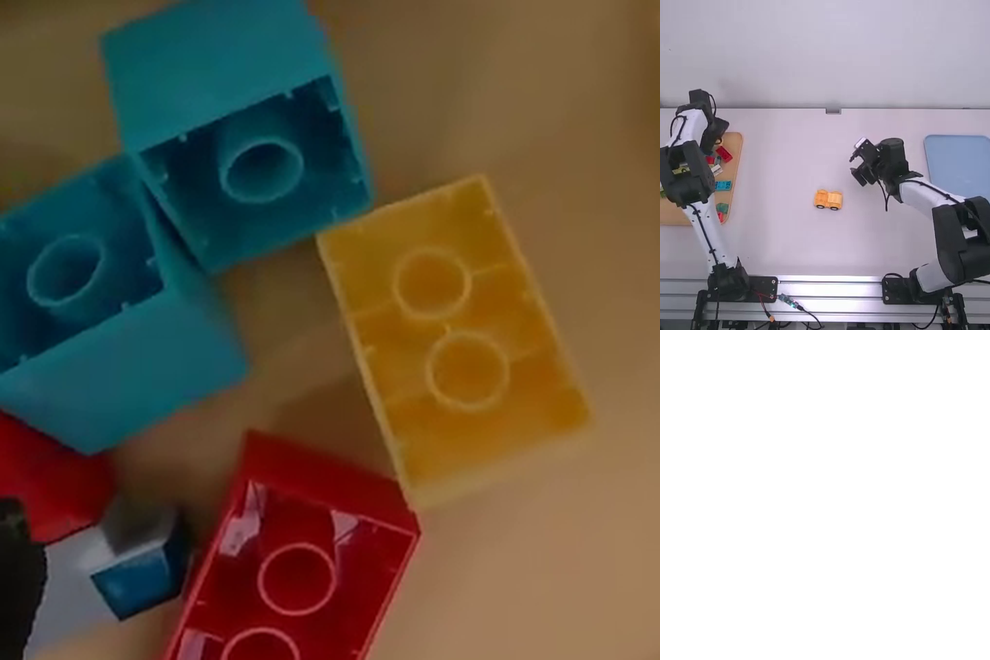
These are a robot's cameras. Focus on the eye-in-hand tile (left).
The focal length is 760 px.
Question: Before I do anything, I need to know how wide the yellow block at pixel x=456, y=349 is. Roughly is fine.
Answer: roughly 0.03m

Question: How long is the yellow block at pixel x=456, y=349? Roughly is fine.
Answer: I make the yellow block at pixel x=456, y=349 about 0.05m.

Question: How far does the camera sit from the yellow block at pixel x=456, y=349? Roughly is fine.
Answer: It's 0.12m away.

